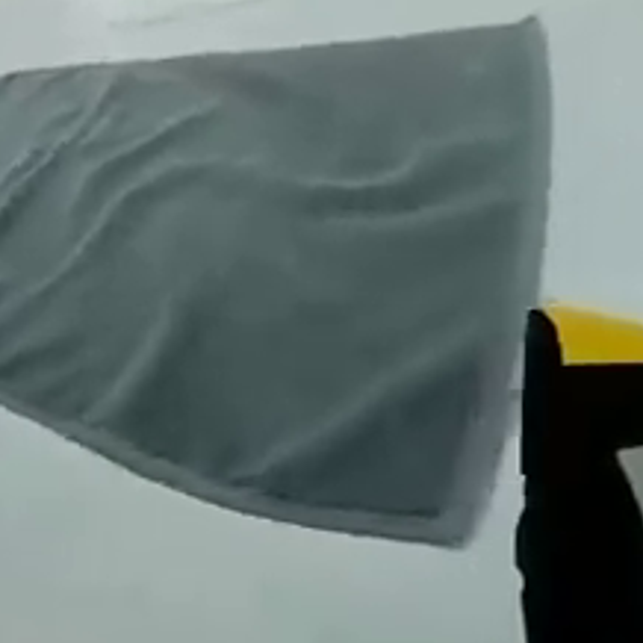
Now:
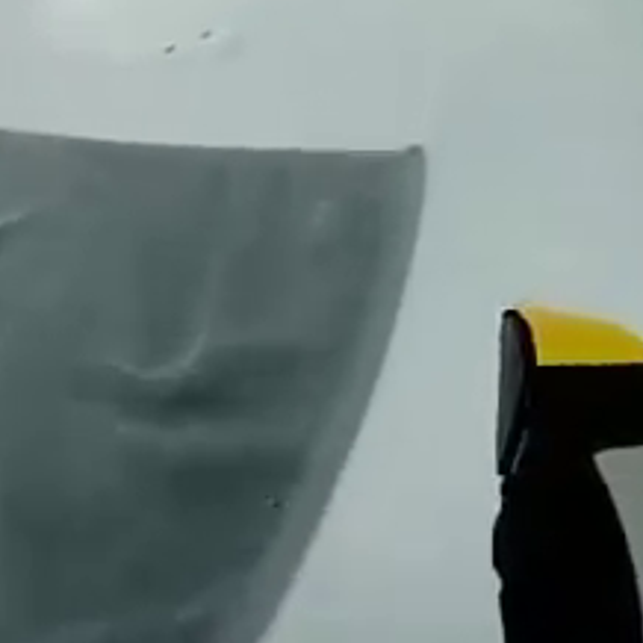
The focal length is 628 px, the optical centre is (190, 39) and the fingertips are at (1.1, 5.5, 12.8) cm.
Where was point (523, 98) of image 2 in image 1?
out of view
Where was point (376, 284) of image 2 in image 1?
[528, 116]
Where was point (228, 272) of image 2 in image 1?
[399, 124]
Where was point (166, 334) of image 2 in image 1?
[350, 177]
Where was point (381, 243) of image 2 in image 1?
[527, 85]
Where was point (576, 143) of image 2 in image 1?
out of view
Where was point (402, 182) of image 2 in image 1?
[528, 42]
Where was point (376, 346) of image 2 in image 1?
[540, 162]
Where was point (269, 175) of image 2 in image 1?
[413, 53]
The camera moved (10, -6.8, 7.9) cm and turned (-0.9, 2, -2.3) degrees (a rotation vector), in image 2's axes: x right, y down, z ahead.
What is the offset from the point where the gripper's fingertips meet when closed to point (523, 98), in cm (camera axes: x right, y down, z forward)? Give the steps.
Same point in image 1: out of view, so can't triangulate
Depth by eye ≈ 32.2 cm
Right of the camera ≈ 19.0 cm
Down from the camera ≈ 3.4 cm
Offset = (right, down, depth) - fingertips = (19.0, 3.4, 32.2) - (1.1, 5.5, 12.8) = (17.9, -2.1, 19.4) cm
Between the fingers? no
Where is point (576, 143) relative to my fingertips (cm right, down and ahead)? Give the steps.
Same point in image 1: out of view, so can't triangulate
Depth by eye ≈ 27.5 cm
Right of the camera ≈ 19.8 cm
Down from the camera ≈ 5.3 cm
Offset = (right, down, depth) - fingertips = (19.8, 5.3, 27.5) - (1.1, 5.5, 12.8) = (18.7, -0.2, 14.7) cm
Between the fingers? no
